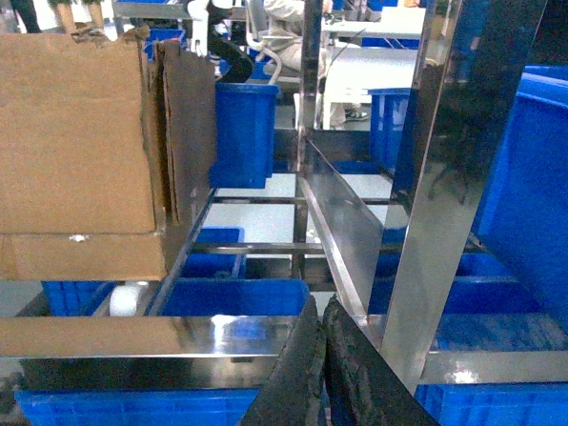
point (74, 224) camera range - 12.6 inches
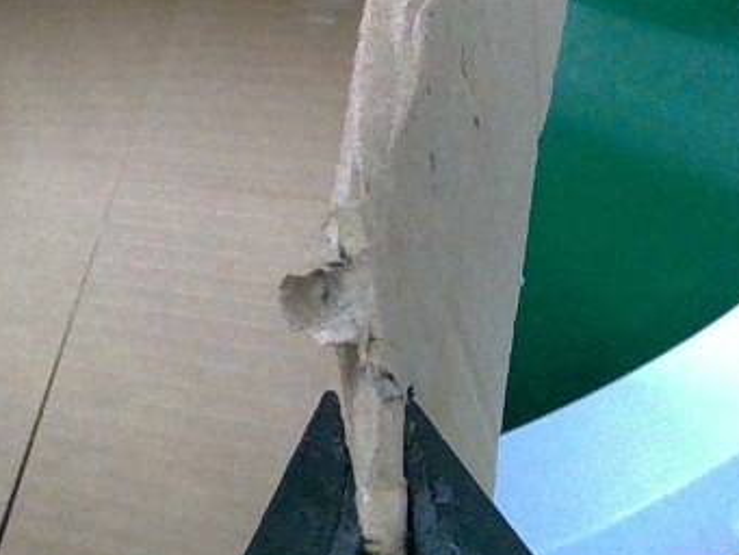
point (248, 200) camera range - 12.5 inches
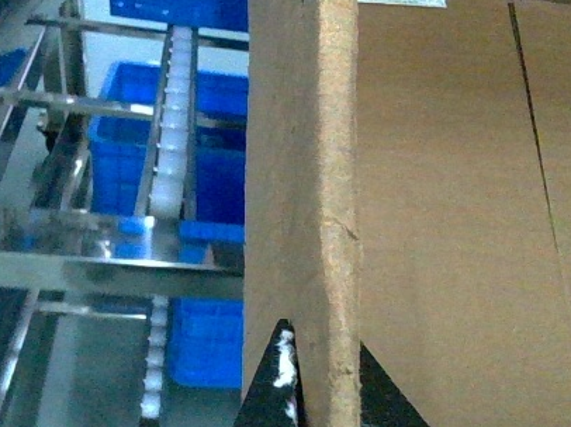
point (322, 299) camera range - 3.0 inches
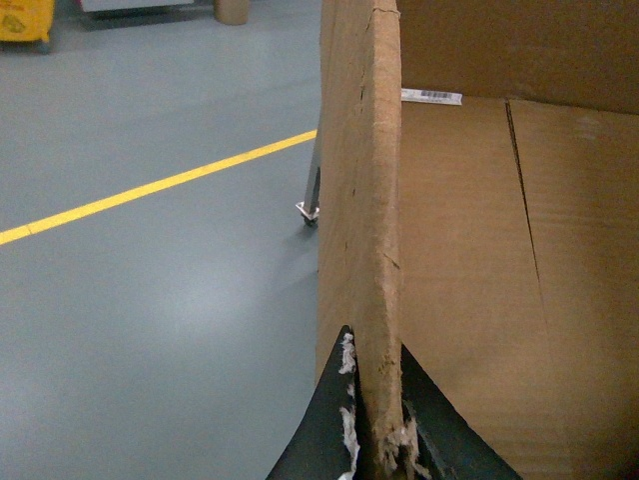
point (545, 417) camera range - 9.6 inches
